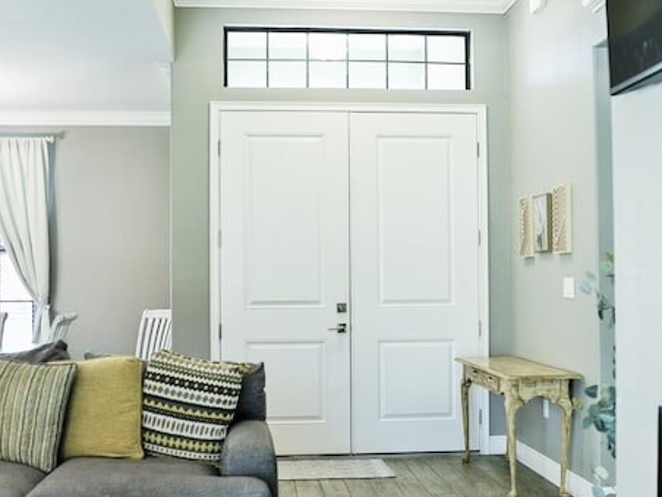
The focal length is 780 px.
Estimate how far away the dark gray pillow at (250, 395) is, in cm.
334.0
